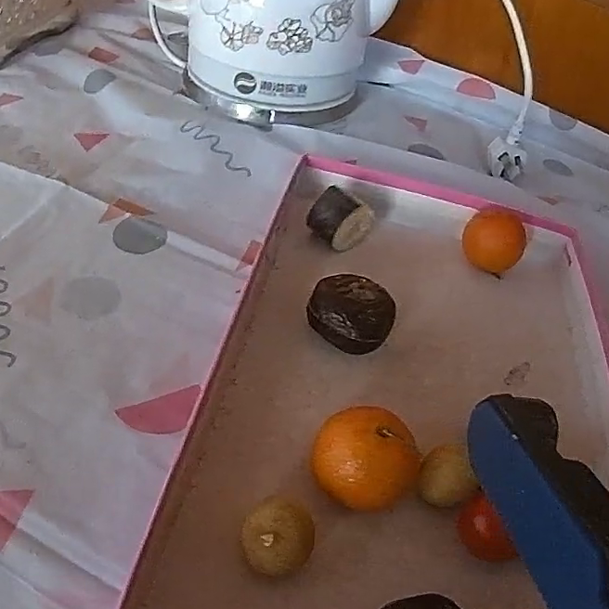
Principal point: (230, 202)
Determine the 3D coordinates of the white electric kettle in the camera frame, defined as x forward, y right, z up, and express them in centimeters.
(39.0, 3.9, 16.0)
